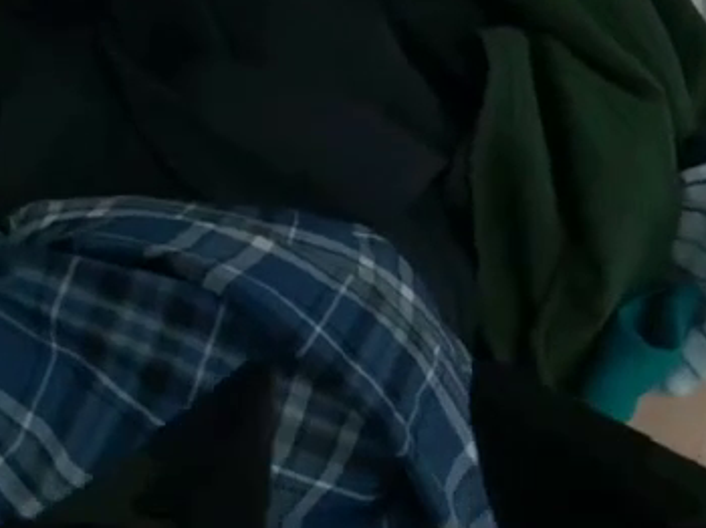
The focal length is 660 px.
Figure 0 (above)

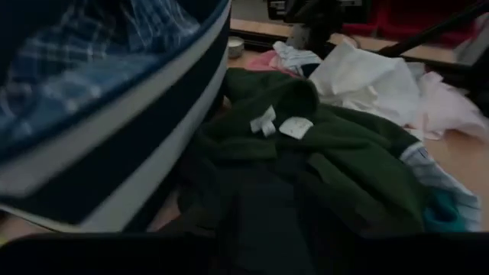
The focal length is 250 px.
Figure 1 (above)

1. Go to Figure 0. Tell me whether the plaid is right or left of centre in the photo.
Left
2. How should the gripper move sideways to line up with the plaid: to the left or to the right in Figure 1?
Right
